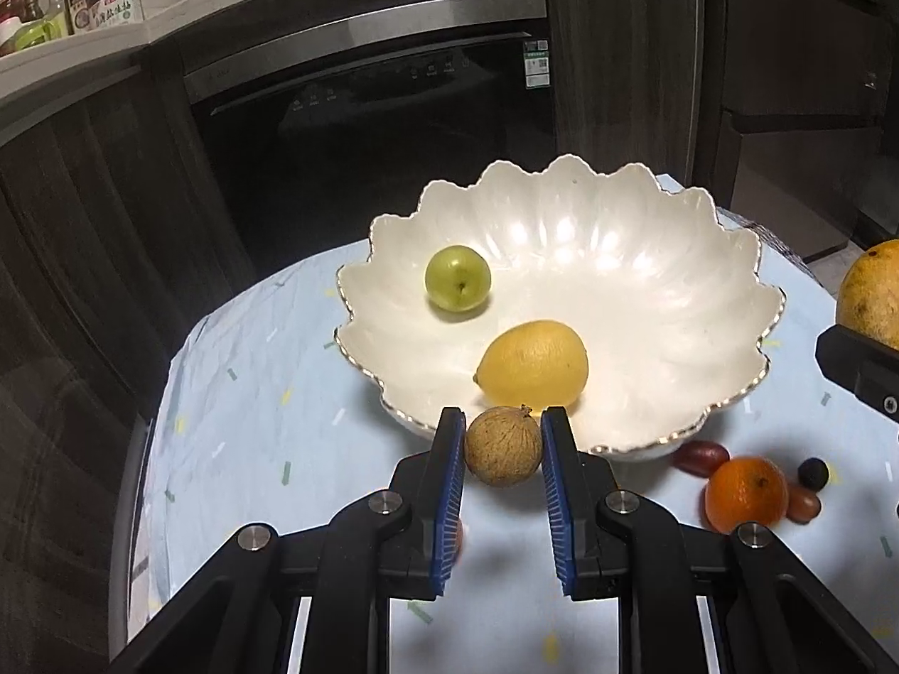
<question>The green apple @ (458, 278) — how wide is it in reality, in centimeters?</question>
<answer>My estimate is 4.8 cm.</answer>
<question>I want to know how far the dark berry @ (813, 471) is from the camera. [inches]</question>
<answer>Depth: 7.6 in.</answer>
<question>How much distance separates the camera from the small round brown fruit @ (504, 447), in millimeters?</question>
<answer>Estimated at 107 mm.</answer>
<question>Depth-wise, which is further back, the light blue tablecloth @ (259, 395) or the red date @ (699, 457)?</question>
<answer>Looks like the light blue tablecloth.</answer>
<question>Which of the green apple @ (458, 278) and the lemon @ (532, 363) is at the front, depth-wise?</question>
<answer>The nearer one is the lemon.</answer>
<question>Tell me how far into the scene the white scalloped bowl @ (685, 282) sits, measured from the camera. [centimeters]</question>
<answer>31.6 cm or so.</answer>
